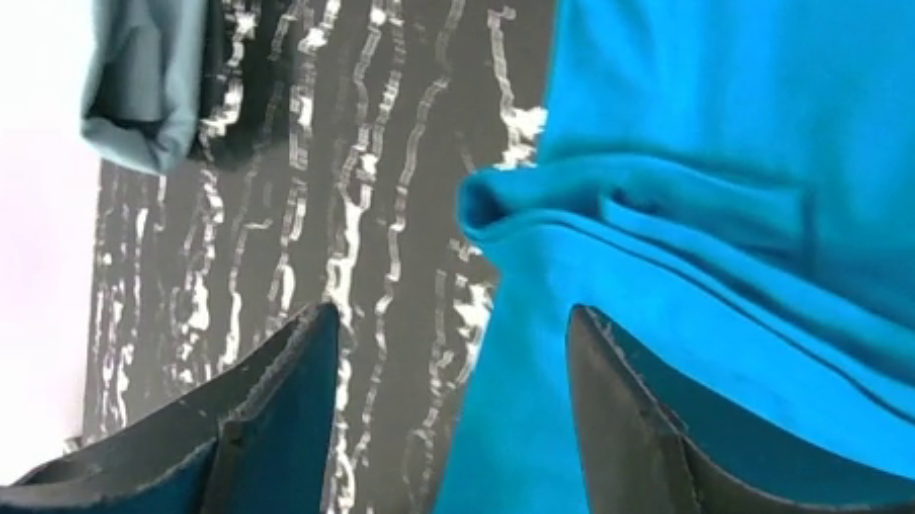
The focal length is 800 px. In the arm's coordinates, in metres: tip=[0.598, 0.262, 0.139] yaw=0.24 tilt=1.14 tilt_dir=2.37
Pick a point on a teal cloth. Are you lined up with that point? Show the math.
Teal cloth: at (818, 168)
Spot straight below the gripper: (728, 288)
Gap right in the image: about 0.019 m
Gap up in the image: about 0.032 m
Image right, in the arm's axes = (cos(yaw), sin(yaw)) = (cos(0.24), sin(0.24)) = (0.971, 0.238)
Image up, in the arm's axes = (-sin(yaw), cos(yaw)) = (-0.238, 0.971)
Move = gap right * image right + gap up * image up = 0.019 * (0.971, 0.238) + 0.032 * (-0.238, 0.971) = (0.011, 0.036) m
Goal = tip + move = (0.598, 0.262) + (0.011, 0.036) = (0.609, 0.298) m
Distance to move = sqrt(0.011^2 + 0.036^2) = 0.038 m
Lined up (within 0.02 m)? 0.038 >= 0.02, so no
